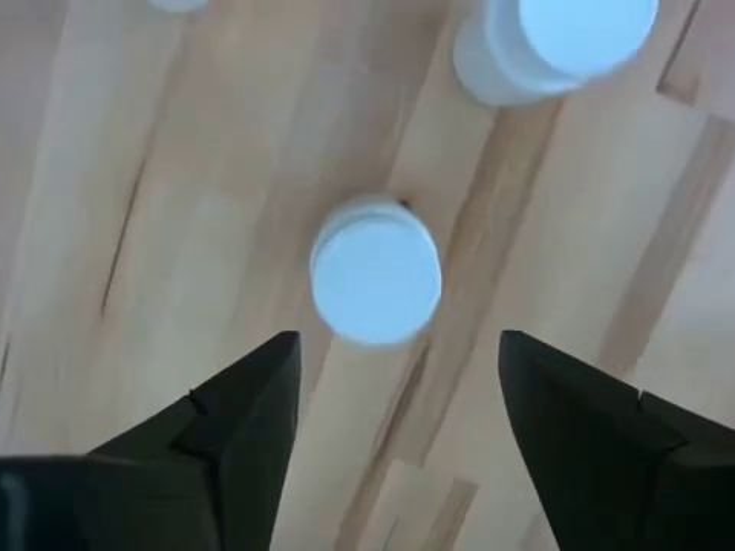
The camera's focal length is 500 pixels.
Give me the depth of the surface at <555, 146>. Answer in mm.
197 mm.

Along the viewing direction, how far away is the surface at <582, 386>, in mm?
79 mm.

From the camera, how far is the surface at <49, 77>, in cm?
18.4 cm.

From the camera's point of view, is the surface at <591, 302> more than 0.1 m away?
Yep.

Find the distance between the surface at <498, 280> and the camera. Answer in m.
0.207 m.

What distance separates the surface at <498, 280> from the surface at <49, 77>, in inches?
7.5 in.

